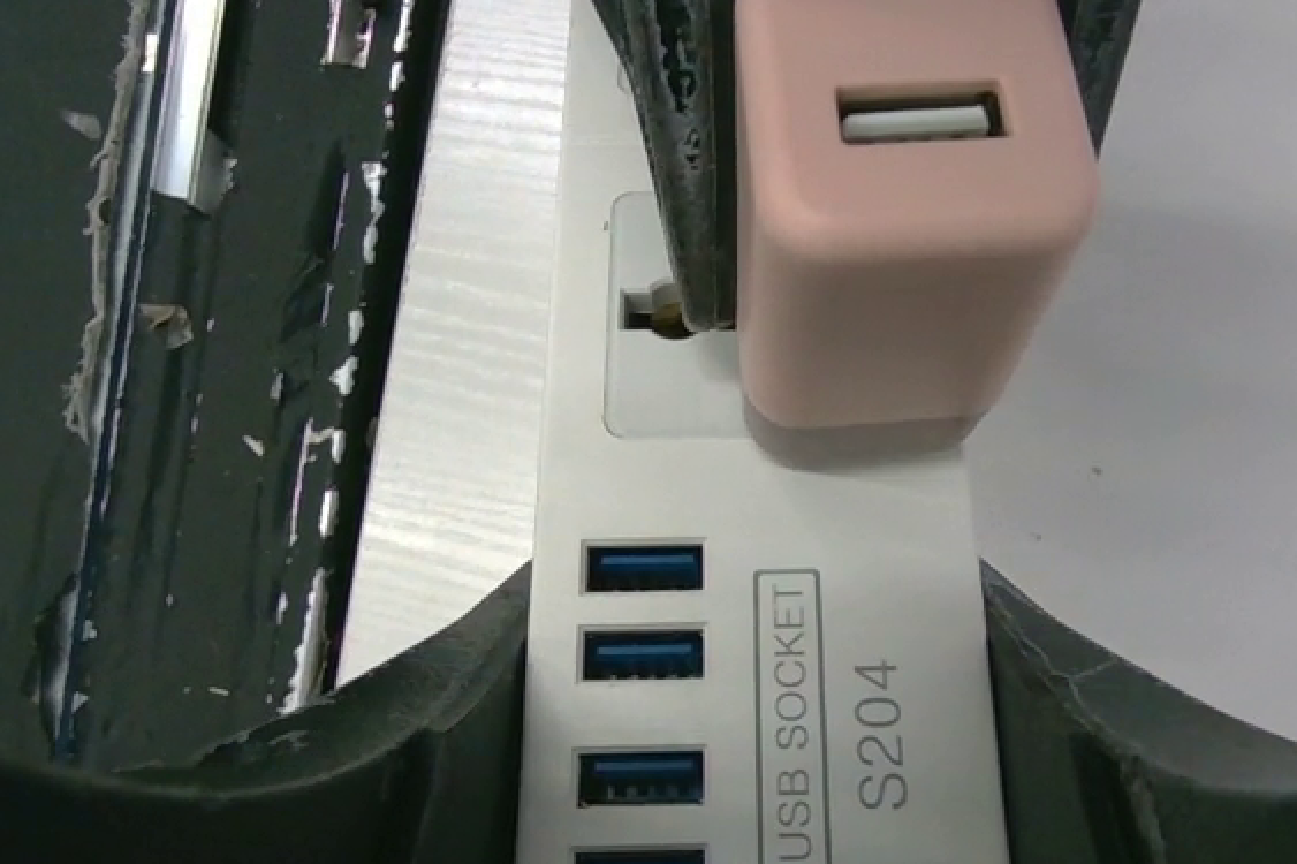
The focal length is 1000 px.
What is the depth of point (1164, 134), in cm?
22.9
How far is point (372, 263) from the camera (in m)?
0.24
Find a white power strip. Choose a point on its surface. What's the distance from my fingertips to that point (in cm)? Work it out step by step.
Where the fingertips would meet: at (758, 558), depth ≈ 15.0 cm
White power strip: at (763, 805), depth ≈ 9.8 cm
Ahead = object depth - fingertip depth = 9.8 - 15.0 = -5.2 cm
Right of the fingertips ≈ 0.1 cm
Down from the fingertips ≈ 1.9 cm
Total distance = sqrt(ahead^2 + right^2 + down^2) = sqrt((-5.2)^2 + 0.1^2 + 1.9^2) = 5.5 cm
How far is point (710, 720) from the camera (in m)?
0.10
